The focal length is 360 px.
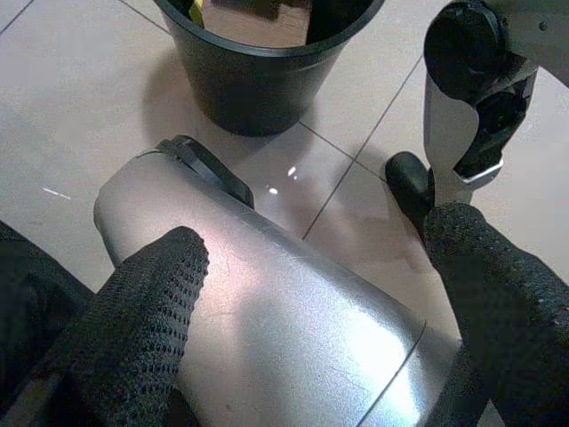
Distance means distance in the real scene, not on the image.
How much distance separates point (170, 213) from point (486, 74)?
0.873 feet

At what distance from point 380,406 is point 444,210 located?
0.058 meters

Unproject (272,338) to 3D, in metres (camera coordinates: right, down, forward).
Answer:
(-0.005, 0.039, 0.114)

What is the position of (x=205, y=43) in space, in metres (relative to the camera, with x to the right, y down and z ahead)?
(-0.073, -0.155, 0.323)

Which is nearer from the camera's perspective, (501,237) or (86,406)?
(86,406)

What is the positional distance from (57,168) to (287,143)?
1.187 feet

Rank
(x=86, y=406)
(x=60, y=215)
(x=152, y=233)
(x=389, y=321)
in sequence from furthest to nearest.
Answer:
(x=60, y=215), (x=152, y=233), (x=389, y=321), (x=86, y=406)

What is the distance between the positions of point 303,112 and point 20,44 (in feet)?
1.516

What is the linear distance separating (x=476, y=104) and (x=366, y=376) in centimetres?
29.4

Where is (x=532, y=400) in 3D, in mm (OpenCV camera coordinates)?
(43, 32, 63)

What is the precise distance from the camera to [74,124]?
22.23 inches

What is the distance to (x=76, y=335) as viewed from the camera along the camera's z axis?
2.44 inches

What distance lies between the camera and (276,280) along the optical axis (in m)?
0.124

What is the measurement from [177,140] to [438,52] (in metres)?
0.230

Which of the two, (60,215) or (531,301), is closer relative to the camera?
(531,301)

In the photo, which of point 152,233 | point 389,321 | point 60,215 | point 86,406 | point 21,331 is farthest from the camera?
point 60,215

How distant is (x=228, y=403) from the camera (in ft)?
0.364

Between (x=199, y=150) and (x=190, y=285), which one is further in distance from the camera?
(x=199, y=150)

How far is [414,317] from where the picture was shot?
0.123 m

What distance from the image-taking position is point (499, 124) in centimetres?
33.2

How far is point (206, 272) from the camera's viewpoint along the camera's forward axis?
0.124 meters

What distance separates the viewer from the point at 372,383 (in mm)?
105

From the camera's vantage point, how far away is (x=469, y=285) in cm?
8.1
